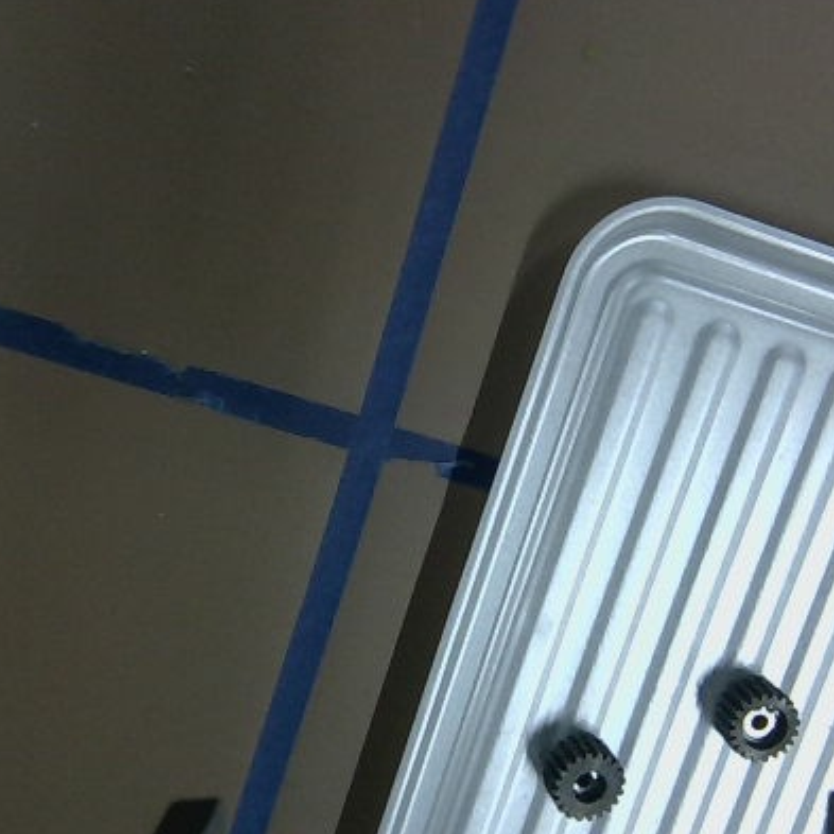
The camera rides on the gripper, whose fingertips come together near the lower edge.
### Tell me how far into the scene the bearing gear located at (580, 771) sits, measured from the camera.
about 27.4 cm

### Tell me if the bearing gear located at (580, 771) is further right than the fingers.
yep

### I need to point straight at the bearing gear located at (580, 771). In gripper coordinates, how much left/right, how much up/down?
2.5 cm to the right, then 4.0 cm down

